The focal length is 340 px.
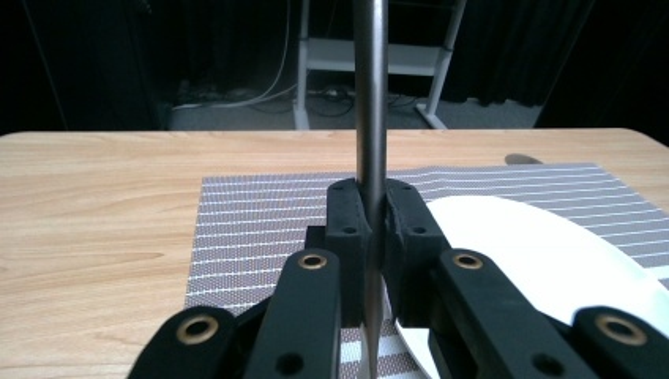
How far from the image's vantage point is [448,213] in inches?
11.34

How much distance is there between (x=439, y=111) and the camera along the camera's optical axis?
200.7 cm

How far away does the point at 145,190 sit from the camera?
0.293 meters

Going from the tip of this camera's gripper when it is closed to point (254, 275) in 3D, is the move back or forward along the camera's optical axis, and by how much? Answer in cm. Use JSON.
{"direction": "forward", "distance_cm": 12.3}

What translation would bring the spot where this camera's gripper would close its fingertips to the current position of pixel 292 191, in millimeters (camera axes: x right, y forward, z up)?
(-48, 198, 6)

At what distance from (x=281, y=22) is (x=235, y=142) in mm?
1567

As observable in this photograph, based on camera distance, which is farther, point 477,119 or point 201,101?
point 477,119

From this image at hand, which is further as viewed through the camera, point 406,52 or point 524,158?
point 406,52

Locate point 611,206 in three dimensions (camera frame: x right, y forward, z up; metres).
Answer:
(0.281, 0.346, -0.016)

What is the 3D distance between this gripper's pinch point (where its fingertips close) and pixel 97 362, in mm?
175

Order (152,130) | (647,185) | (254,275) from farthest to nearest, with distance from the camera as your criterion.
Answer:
(152,130), (647,185), (254,275)

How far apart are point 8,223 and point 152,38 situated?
1.275 metres

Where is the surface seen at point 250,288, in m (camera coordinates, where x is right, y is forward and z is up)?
(-0.057, 0.228, -0.065)

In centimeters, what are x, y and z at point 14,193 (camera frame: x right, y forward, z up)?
(-25.8, 27.4, -0.3)

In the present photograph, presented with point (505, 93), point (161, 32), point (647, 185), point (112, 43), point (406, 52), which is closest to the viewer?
point (647, 185)

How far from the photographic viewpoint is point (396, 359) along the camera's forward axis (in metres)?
0.201

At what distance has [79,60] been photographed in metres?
1.053

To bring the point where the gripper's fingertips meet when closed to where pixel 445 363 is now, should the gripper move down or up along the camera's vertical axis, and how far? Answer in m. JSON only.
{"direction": "down", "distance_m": 0.027}

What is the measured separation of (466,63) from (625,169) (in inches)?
70.31

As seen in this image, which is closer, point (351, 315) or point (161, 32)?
point (351, 315)

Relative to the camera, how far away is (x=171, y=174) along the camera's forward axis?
314 millimetres

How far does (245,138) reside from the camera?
1.237 feet

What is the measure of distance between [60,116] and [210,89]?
889mm

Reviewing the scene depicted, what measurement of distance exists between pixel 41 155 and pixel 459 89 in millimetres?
2139

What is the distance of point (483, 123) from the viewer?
76.57 inches

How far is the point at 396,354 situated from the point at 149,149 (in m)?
0.297

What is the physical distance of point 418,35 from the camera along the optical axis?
179.9cm
